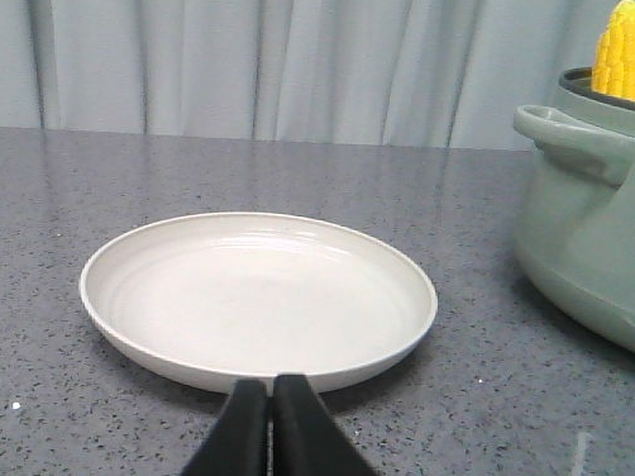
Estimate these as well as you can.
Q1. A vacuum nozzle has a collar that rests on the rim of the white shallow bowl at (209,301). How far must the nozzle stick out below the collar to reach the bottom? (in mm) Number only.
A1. 22

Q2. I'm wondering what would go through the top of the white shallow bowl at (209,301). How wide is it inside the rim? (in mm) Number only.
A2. 190

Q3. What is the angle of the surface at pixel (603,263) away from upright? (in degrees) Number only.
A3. 3

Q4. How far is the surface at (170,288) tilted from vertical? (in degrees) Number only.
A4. 85

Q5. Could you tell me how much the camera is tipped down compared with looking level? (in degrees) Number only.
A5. 23

